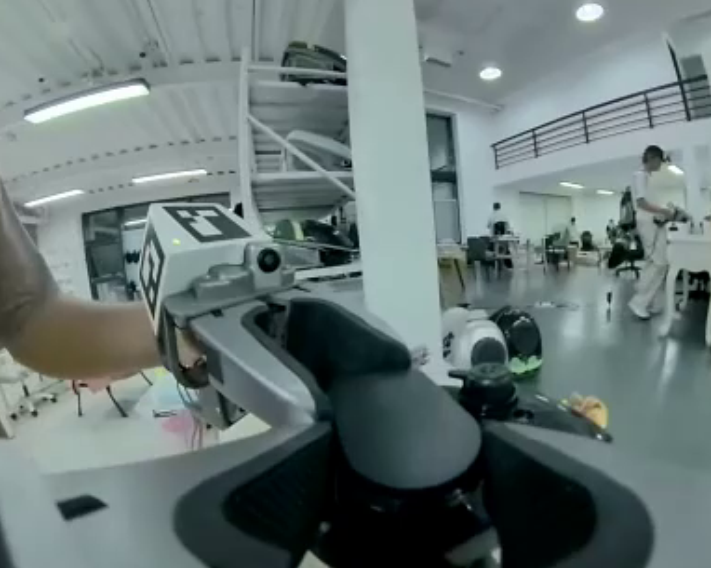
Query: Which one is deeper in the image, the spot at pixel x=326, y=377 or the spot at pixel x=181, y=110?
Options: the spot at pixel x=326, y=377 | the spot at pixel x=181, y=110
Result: the spot at pixel x=181, y=110
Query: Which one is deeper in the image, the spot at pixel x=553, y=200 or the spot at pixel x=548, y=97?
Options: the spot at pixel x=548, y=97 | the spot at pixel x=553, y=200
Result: the spot at pixel x=553, y=200
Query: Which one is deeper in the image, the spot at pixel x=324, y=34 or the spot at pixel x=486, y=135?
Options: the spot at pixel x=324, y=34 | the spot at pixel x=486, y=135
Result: the spot at pixel x=486, y=135
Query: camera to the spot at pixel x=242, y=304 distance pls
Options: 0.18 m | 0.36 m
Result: 0.18 m
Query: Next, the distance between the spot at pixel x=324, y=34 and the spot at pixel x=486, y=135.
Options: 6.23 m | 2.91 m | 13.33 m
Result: 6.23 m
